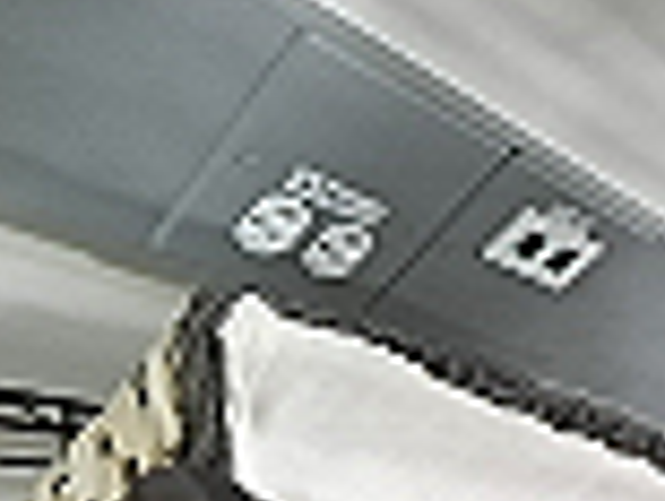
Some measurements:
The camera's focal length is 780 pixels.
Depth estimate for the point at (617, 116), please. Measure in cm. 44.7 centimetres
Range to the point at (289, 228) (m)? 0.362 metres
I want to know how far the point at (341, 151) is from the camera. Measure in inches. 13.5 inches
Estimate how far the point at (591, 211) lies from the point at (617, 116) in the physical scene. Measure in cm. 6.4 centimetres
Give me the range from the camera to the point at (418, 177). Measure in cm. 36.8 centimetres
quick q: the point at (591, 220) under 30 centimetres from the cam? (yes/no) No
